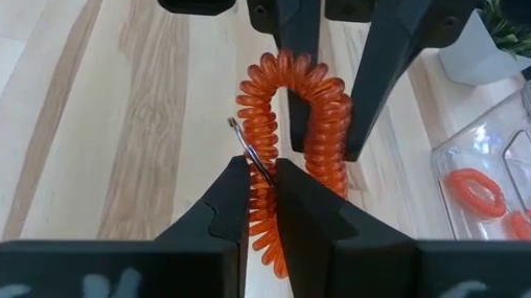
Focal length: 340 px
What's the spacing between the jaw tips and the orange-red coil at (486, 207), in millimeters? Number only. 341
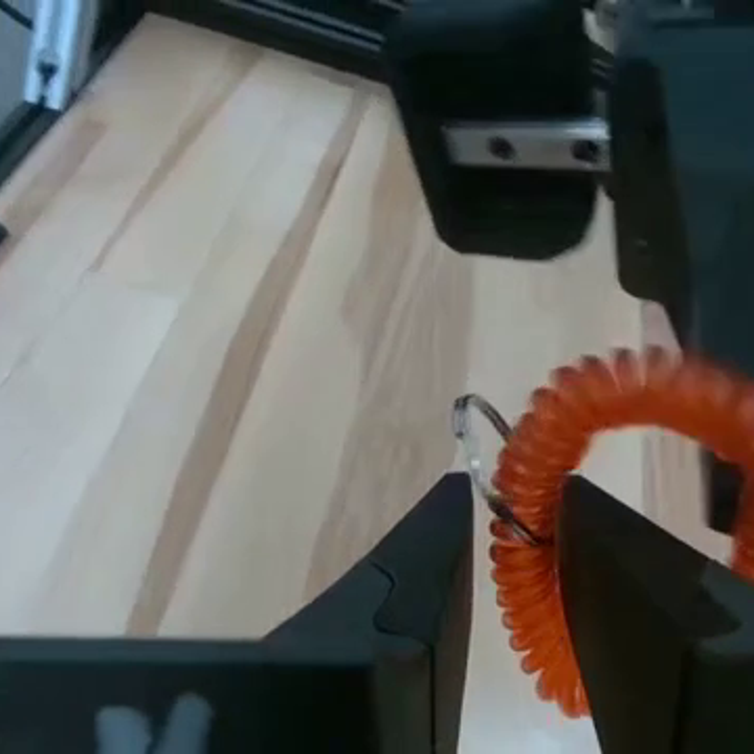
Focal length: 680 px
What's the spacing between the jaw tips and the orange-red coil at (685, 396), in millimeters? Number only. 33
